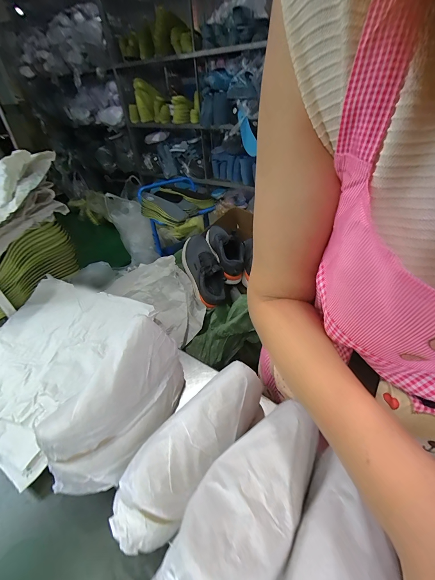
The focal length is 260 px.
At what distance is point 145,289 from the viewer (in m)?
0.932

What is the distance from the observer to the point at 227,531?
0.229 m

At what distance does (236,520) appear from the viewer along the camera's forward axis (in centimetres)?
23.5

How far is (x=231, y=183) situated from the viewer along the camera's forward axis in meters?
1.973

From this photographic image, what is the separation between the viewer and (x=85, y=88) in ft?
6.930

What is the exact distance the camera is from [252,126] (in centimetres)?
141.3

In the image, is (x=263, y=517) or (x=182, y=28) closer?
(x=263, y=517)

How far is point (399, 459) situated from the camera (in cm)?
14.3

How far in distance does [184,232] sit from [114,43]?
1147mm

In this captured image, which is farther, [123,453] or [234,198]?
[234,198]

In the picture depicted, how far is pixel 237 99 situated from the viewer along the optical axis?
4.537ft

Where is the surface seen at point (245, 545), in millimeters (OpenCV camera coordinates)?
(23, 215, 219)

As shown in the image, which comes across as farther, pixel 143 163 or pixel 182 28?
pixel 143 163

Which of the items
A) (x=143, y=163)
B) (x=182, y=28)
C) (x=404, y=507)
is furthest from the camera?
(x=143, y=163)

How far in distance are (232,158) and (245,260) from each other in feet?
3.607

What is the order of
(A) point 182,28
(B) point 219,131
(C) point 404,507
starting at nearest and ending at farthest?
1. (C) point 404,507
2. (A) point 182,28
3. (B) point 219,131

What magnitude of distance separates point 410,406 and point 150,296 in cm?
79.0

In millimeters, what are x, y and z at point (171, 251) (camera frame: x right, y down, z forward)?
(-305, -253, 1729)

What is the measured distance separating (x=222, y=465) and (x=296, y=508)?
0.085 m

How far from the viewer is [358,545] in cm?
21.0

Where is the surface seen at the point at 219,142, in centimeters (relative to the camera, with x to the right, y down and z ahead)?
(1.3, -106.4, 187.8)

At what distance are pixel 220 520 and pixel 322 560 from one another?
0.087m

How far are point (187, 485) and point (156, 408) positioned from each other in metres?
0.124
